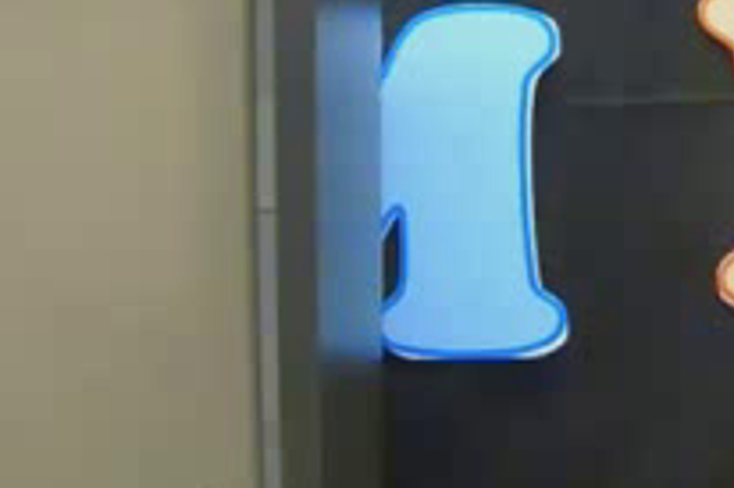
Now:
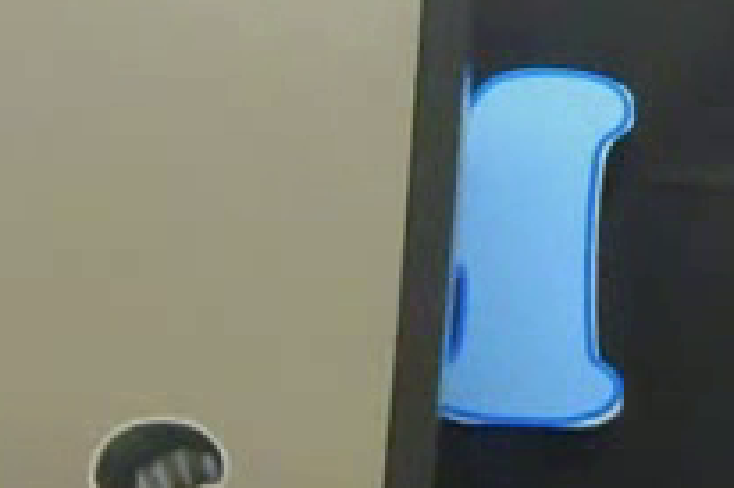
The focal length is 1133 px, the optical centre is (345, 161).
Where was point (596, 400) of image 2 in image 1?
[542, 329]
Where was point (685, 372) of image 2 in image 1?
[629, 295]
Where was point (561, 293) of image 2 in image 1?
[498, 226]
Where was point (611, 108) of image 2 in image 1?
[536, 39]
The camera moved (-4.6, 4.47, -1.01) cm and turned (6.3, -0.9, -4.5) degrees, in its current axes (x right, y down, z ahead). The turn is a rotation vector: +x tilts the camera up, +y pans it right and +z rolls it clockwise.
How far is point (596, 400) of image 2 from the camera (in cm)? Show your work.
Match in image 1: (542, 329)
Lens distortion: too large to triangulate
Estimated depth ≈ 82.7 cm
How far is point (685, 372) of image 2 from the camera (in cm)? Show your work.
Match in image 1: (629, 295)
Lens distortion: too large to triangulate
Estimated depth ≈ 82.9 cm
